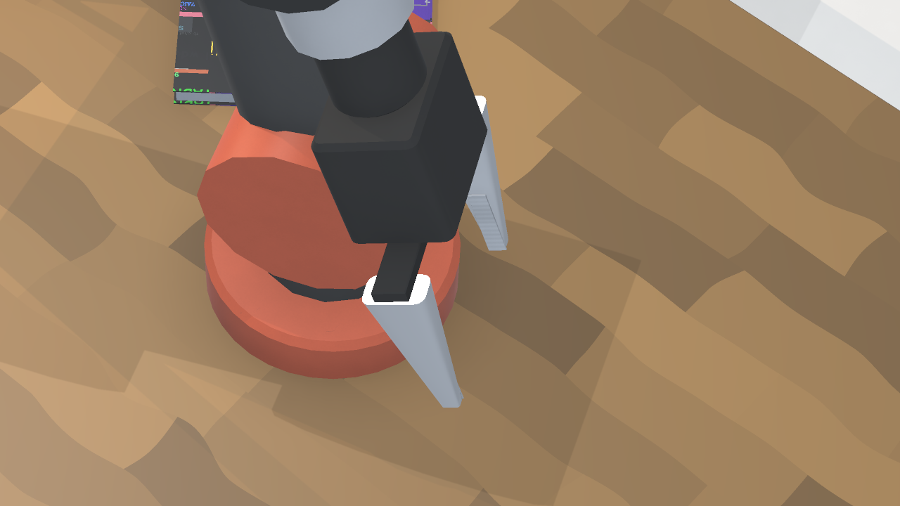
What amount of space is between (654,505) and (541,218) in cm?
19.2

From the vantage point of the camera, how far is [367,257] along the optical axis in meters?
1.475

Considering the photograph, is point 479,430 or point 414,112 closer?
point 414,112

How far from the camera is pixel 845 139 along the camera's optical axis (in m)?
1.674

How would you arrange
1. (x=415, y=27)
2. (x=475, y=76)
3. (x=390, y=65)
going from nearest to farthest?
(x=390, y=65) → (x=415, y=27) → (x=475, y=76)

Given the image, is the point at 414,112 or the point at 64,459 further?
the point at 64,459

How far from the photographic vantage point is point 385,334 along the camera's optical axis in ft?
5.073

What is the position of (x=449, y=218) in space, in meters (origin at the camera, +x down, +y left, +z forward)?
(-0.014, 0.000, 1.179)

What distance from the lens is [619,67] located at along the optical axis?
5.572 feet

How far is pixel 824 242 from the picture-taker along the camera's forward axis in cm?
163.2

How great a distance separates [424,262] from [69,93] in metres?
0.247

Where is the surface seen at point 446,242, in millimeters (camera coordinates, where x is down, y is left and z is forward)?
(-6, 2, 1580)

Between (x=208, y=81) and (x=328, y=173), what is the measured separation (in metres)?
0.510

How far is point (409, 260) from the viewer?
1186mm

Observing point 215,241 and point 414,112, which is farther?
point 215,241

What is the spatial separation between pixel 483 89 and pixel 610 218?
0.114 meters

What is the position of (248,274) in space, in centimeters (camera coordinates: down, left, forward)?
(1.2, 10.8, 156.3)

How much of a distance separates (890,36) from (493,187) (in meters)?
1.312

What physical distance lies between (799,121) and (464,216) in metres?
0.207

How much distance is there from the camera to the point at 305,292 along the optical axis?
1553mm

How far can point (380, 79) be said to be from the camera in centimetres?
114.4

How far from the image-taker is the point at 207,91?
1661 millimetres

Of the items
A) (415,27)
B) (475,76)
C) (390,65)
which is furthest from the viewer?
(475,76)
